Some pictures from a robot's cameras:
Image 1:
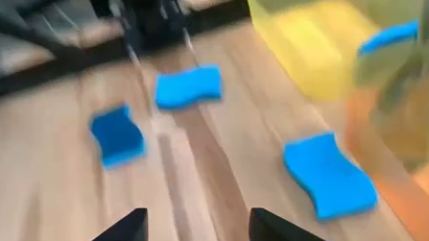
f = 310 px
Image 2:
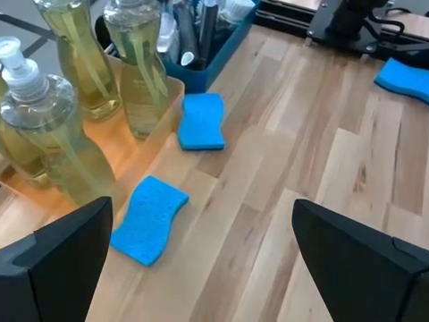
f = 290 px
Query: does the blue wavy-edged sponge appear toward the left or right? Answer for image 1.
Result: right
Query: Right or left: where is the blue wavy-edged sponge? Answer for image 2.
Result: left
